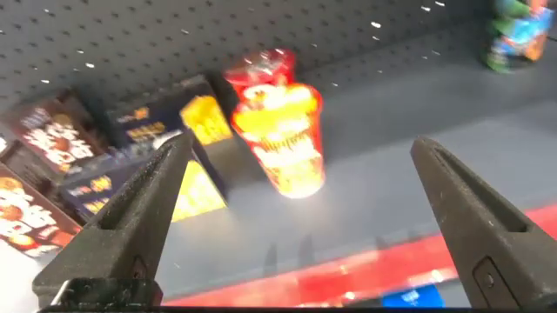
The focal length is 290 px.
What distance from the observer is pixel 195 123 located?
1.445 ft

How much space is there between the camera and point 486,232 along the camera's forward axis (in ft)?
0.246

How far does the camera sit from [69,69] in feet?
1.331

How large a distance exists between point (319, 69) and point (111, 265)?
440 mm

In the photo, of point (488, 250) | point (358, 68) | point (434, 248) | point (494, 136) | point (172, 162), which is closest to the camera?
point (488, 250)

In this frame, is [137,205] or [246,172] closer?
[137,205]

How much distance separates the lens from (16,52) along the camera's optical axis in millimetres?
386

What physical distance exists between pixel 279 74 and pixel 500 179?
270mm

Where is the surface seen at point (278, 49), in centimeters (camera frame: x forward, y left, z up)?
(42.4, -0.1, 16.0)

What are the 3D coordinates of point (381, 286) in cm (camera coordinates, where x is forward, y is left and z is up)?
(27.3, -9.8, -12.2)

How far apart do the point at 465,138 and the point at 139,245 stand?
373 mm

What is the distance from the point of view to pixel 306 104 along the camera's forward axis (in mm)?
287

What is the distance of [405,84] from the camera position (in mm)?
452

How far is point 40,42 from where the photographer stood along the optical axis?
381 mm

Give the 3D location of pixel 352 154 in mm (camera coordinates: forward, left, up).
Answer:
(369, -95, 6)

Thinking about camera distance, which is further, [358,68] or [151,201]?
[358,68]

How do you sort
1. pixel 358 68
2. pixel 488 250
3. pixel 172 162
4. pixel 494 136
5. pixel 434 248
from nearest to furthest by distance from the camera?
pixel 488 250
pixel 172 162
pixel 434 248
pixel 494 136
pixel 358 68

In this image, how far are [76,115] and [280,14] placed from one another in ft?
1.065

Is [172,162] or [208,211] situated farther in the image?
[208,211]

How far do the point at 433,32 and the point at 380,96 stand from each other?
12.9 cm

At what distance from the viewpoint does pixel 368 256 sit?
267 millimetres

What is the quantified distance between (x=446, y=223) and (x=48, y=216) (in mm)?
417

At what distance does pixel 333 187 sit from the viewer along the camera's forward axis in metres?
0.336
